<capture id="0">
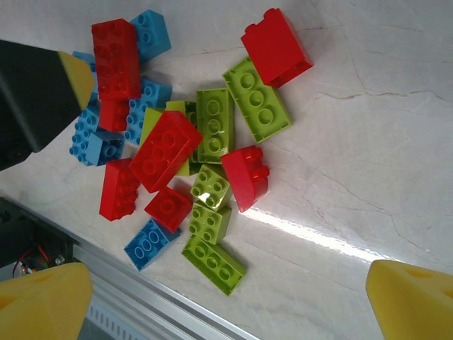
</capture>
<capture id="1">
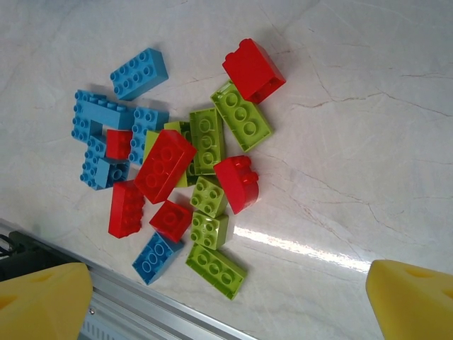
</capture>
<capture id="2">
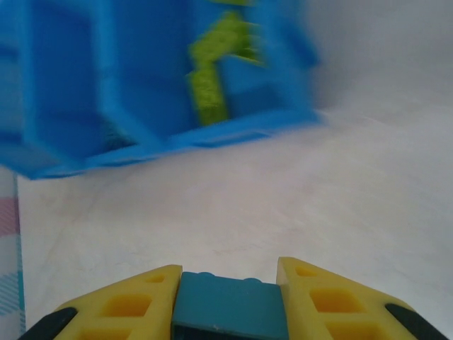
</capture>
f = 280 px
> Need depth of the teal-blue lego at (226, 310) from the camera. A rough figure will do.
Depth: 73 millimetres.
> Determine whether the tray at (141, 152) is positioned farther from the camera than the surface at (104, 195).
no
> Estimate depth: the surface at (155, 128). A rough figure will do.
The camera is 256 millimetres from the surface at (155, 128).
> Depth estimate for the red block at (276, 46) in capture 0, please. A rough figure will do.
That's 185 millimetres.
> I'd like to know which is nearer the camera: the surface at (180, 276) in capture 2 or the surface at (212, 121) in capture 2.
The surface at (180, 276) in capture 2 is nearer the lens.
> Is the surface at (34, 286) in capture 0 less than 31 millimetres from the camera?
no
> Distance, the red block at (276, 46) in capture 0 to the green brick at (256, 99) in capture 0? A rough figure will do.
Around 46 millimetres, point to point.
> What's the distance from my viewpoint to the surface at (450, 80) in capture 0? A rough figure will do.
Roughly 170 millimetres from the viewpoint.
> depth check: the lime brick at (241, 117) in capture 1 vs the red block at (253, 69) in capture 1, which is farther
The lime brick.
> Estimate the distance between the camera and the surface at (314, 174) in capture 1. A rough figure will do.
Somewhere near 239 millimetres.
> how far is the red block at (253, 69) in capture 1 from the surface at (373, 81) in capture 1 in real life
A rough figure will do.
It's about 92 millimetres.
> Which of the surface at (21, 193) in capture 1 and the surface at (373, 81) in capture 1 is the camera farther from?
Farther: the surface at (21, 193) in capture 1
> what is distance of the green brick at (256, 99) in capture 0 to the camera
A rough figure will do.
221 millimetres or so.
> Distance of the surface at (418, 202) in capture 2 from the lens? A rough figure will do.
206 millimetres, roughly.
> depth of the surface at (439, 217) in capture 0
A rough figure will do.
About 185 millimetres from the camera.
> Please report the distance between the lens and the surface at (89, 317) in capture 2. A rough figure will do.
The camera is 59 millimetres from the surface at (89, 317) in capture 2.
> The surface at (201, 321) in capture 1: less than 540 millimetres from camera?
yes
